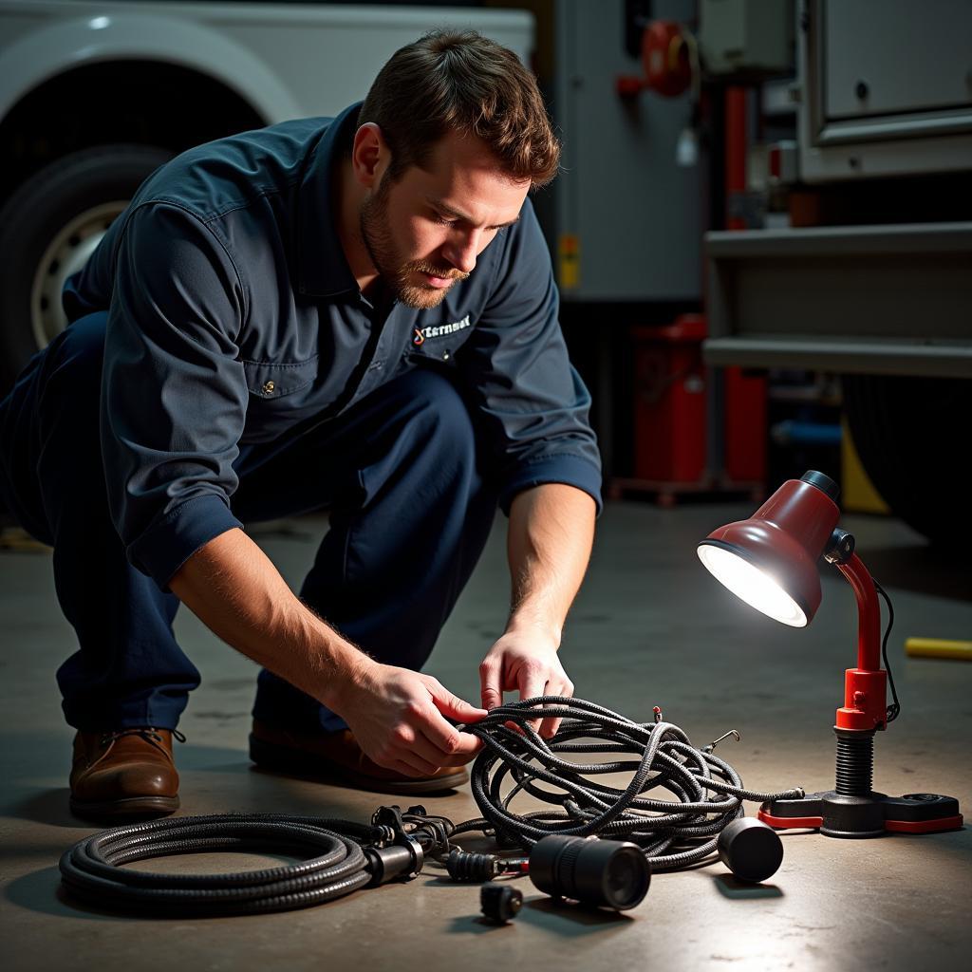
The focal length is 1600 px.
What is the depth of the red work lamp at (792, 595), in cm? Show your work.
Opposite edges: (784, 482), (906, 834)
Physical span ≈ 39.9 cm
Apparent span = sqrt((906 - 784)^2 + (834 - 482)^2) = 373 px
Distance = focal length * physical span / apparent span = 1600 * 39.9 / 373 = 171.2 cm
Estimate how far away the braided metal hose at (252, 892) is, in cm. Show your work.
Opposite edges: (59, 874), (371, 861)
Physical span ≈ 31.1 cm
Apparent span = sqrt((371 - 59)^2 + (874 - 861)^2) = 312 px
Distance = focal length * physical span / apparent span = 1600 * 31.1 / 312 = 159.5 cm
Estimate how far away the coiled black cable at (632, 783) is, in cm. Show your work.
Opposite edges: (473, 735), (803, 790)
Physical span ≈ 35.7 cm
Apparent span = sqrt((803 - 473)^2 + (790 - 735)^2) = 335 px
Distance = focal length * physical span / apparent span = 1600 * 35.7 / 335 = 170.5 cm
